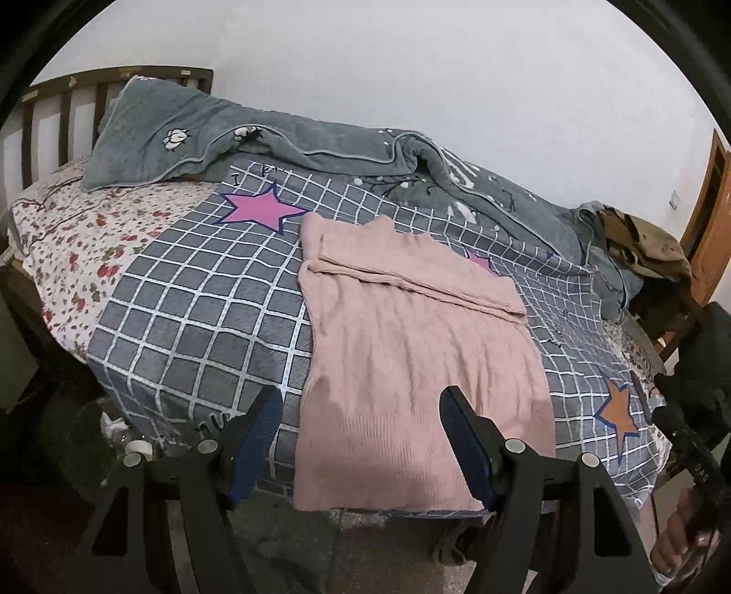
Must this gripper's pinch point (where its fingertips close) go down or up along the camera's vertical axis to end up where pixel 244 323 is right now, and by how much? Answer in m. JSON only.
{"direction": "up", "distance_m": 0.029}

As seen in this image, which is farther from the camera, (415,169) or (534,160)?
(534,160)

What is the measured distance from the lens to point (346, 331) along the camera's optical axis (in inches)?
11.34

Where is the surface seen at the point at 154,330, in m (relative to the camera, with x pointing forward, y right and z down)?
(0.245, -0.224, 0.013)

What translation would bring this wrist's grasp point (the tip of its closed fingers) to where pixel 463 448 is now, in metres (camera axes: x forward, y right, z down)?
(-0.046, 0.035, 0.010)

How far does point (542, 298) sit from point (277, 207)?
60.9 cm

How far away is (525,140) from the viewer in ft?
2.518

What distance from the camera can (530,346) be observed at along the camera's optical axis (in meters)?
0.371

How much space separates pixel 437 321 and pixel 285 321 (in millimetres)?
184

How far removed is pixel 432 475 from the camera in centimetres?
23.5

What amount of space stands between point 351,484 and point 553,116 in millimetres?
1260

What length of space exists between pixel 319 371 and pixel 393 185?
51.4 cm

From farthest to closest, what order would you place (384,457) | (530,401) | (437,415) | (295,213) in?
(295,213)
(530,401)
(437,415)
(384,457)

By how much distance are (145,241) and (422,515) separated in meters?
0.499

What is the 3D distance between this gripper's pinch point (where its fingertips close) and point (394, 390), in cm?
14.7

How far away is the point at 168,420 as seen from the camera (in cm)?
22.6

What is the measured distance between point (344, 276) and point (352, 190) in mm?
319

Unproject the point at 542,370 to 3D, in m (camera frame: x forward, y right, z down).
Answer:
(0.333, 0.254, 0.074)

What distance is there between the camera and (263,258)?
1.160ft

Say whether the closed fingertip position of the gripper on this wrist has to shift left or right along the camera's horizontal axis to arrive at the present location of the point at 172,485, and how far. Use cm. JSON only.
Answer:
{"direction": "left", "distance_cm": 5.4}

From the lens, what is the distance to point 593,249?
0.630 meters

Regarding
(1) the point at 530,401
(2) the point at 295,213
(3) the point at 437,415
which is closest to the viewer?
(3) the point at 437,415

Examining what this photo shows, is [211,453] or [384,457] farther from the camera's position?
[384,457]

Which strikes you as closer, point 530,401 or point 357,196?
point 530,401

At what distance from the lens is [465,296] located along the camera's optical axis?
40.1cm

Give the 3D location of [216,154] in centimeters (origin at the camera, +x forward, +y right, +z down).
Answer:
(49.2, -32.4, -36.6)

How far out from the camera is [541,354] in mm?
377
